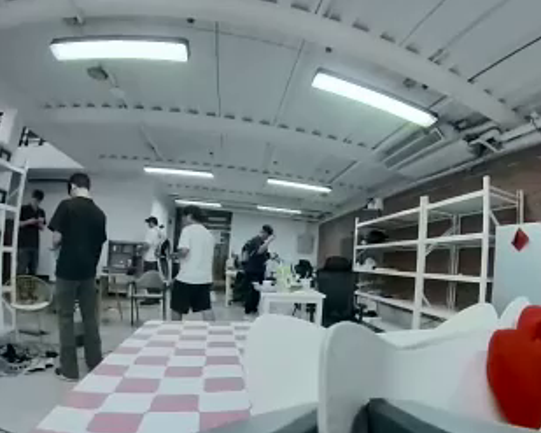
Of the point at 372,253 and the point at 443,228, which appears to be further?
the point at 372,253

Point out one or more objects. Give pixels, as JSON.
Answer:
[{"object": "backpack", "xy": [342, 370]}, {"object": "red bow", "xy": [538, 363]}]

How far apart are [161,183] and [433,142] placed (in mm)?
5741

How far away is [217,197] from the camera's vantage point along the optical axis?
6.22m

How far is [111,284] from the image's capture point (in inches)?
228.97

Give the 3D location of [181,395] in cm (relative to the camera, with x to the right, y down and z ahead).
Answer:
(-19.3, 33.2, 45.4)

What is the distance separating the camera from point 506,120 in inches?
85.57

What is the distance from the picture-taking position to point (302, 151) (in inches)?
180.54

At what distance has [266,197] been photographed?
6.05 metres

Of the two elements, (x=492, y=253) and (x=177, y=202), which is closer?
(x=492, y=253)

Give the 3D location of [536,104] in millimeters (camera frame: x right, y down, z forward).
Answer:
(2663, -1406, 1899)

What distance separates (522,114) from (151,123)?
4708 millimetres

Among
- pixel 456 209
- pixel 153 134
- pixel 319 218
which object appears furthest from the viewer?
pixel 319 218

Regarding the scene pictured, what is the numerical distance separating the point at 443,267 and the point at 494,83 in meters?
2.45

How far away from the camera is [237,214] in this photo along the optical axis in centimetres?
606.9

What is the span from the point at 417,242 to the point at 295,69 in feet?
8.31

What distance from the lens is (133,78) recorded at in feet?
10.00

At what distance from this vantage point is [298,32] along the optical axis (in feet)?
6.36
